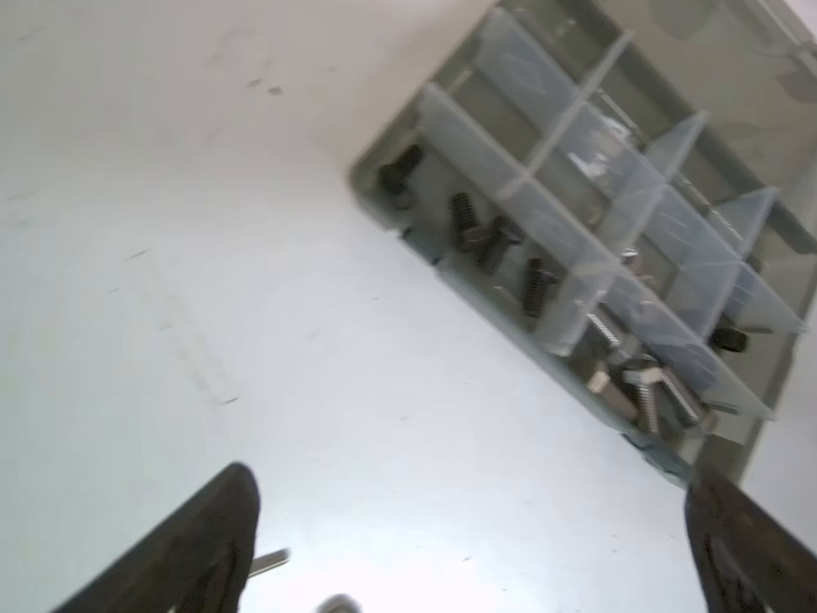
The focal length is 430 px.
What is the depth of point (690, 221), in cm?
28.5
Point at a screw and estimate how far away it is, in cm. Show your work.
Pixel: (541, 279)
Edge pixels: (535, 317), (542, 262)
Apparent span = sqrt((542 - 535)**2 + (317 - 262)**2) = 55 px
True span ~ 3.4 cm
Depth = focal length * true span / apparent span = 430 * 3.4 / 55 = 26.6 cm
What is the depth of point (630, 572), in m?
0.293
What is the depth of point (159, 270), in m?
0.235
